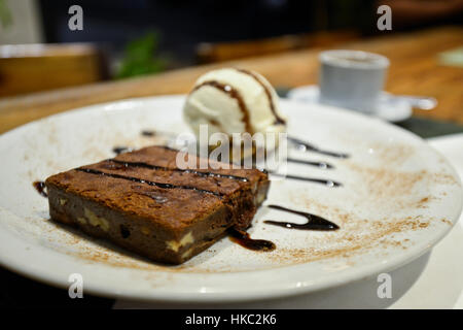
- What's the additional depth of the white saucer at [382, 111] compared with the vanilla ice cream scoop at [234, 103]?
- ~9.0 cm
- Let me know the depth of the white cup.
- ~49.0 cm
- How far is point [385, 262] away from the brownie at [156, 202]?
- ~10.7 cm
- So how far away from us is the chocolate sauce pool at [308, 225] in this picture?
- ~31.4 cm
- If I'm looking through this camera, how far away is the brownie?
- ~29.1 cm
